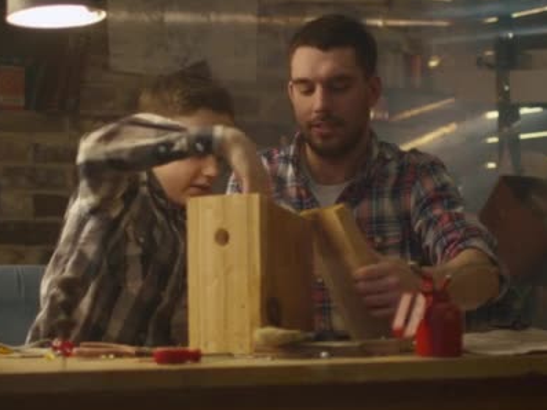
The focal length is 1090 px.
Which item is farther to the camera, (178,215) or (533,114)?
(533,114)

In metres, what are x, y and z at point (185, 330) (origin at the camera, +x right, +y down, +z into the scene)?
(-0.16, 0.23, 1.97)

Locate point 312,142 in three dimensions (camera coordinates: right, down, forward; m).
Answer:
(0.08, -0.14, 2.39)

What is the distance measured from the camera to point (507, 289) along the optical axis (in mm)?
2281

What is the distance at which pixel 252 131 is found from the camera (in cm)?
372

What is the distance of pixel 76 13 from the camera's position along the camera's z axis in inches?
102

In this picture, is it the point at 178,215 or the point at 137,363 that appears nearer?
the point at 137,363

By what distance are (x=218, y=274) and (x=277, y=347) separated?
0.16 m

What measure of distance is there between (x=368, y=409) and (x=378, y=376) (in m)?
0.06

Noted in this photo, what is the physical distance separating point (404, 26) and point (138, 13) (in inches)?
40.1

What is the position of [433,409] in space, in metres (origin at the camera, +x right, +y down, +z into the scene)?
(0.19, 0.25, 1.33)

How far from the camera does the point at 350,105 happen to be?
7.73 feet

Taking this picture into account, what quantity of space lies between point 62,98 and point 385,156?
53.3 inches

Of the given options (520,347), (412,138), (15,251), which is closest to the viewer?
(520,347)

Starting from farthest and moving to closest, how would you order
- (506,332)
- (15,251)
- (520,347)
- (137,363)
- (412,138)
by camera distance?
(412,138)
(15,251)
(506,332)
(520,347)
(137,363)

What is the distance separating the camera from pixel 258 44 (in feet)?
12.3

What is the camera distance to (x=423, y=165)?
2408mm

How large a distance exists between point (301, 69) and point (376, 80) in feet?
0.79

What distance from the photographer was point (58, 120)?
3.44 meters

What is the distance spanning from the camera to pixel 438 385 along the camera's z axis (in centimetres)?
133

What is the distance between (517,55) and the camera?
13.4ft

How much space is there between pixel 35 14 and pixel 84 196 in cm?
82
